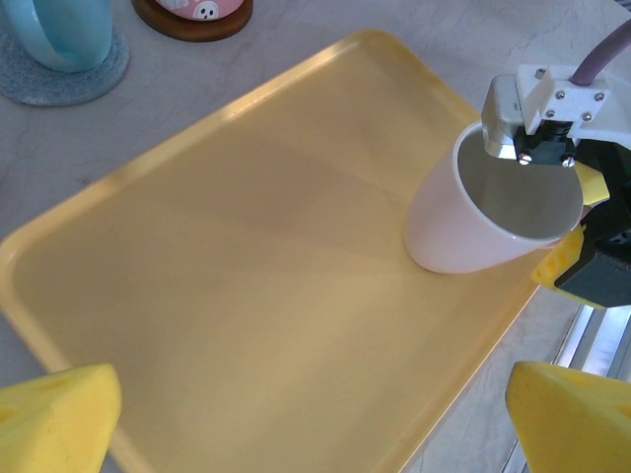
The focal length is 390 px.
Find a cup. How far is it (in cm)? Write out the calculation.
Location: (478, 219)
Endpoints: (425, 181), (550, 244)
Apparent size = √((550 − 425)² + (244 − 181)²) = 140 px
Real size ≈ 8.0 cm
Distance = focal length × real size / apparent size = 390 × 8.0 / 140 = 22.3 cm
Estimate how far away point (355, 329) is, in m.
0.271
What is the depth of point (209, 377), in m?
0.241
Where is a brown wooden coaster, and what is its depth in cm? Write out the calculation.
Location: (165, 22)
Endpoints: (144, 21), (247, 21)
Apparent size = 247 − 144 = 103 px
Real size ≈ 8.9 cm
Distance = focal length × real size / apparent size = 390 × 8.9 / 103 = 33.7 cm
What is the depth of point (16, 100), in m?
0.280
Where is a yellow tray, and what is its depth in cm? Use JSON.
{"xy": [235, 268], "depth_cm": 27.0}
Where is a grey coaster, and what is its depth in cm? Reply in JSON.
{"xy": [27, 83], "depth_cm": 28.5}
